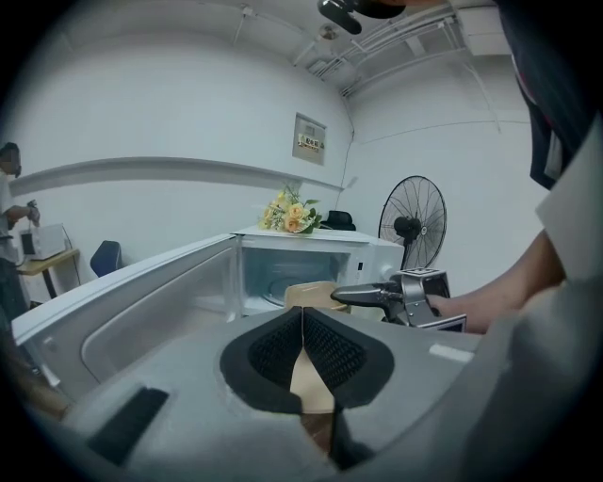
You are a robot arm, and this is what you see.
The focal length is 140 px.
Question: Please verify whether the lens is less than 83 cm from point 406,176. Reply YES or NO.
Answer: NO.

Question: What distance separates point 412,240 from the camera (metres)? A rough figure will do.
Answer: Roughly 0.99 m.

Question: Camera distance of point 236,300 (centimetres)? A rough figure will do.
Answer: Roughly 34 cm.

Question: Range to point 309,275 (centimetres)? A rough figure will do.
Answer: Roughly 63 cm.

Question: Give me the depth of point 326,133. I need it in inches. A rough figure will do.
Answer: Roughly 60 in.

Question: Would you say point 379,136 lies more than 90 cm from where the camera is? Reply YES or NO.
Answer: YES.

